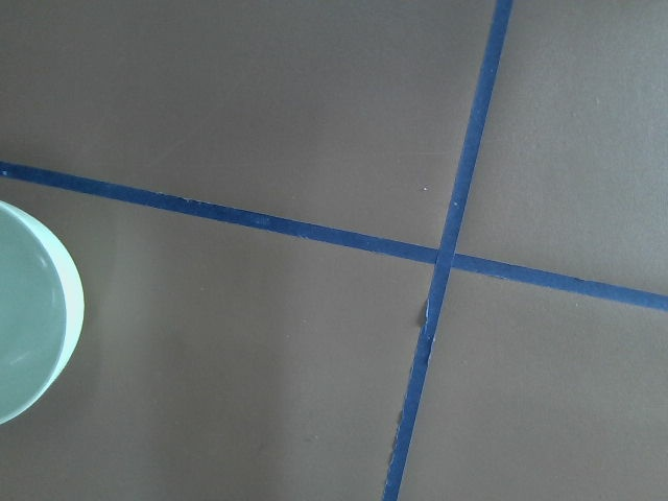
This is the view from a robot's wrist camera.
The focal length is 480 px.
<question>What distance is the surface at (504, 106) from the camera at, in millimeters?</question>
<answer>301</answer>
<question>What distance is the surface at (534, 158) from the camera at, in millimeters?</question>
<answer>304</answer>
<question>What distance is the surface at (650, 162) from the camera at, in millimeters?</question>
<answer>303</answer>
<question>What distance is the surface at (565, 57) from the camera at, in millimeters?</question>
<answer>298</answer>
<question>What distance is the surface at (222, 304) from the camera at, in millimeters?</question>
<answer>315</answer>
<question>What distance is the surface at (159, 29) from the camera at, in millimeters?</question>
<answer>299</answer>
